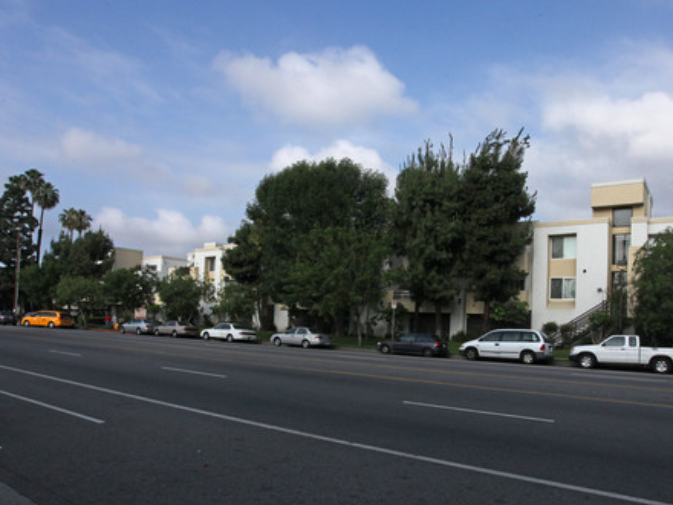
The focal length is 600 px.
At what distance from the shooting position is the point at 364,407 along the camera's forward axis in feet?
34.7

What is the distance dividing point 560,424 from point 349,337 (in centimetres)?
3533

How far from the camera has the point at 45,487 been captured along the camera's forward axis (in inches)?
236

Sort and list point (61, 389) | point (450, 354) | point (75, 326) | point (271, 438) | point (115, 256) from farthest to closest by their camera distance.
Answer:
point (115, 256), point (75, 326), point (450, 354), point (61, 389), point (271, 438)

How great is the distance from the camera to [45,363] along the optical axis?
57.8 ft

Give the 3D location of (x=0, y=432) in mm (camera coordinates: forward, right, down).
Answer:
(8492, -4673, 2507)

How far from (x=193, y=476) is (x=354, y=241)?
32.1 m

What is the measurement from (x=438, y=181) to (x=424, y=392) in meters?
27.4

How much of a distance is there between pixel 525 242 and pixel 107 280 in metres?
37.6

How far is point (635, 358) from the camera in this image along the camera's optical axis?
24.1 meters

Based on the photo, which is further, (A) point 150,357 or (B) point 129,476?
(A) point 150,357

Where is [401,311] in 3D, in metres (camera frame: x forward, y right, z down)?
(41.02, 4.46, 4.03)

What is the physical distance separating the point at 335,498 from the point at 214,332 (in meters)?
35.6

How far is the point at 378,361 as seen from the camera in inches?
879

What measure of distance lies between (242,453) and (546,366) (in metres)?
20.6

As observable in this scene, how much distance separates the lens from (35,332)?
37.5 m

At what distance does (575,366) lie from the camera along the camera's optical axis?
2614 cm

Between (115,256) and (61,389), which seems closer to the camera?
(61,389)

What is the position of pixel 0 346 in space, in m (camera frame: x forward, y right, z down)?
(23.78, -13.07, 3.67)

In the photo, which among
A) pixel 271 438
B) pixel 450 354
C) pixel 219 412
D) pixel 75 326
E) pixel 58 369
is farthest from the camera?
pixel 75 326

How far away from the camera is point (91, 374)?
15.2m

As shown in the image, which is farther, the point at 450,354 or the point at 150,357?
the point at 450,354

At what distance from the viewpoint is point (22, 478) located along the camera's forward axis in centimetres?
632
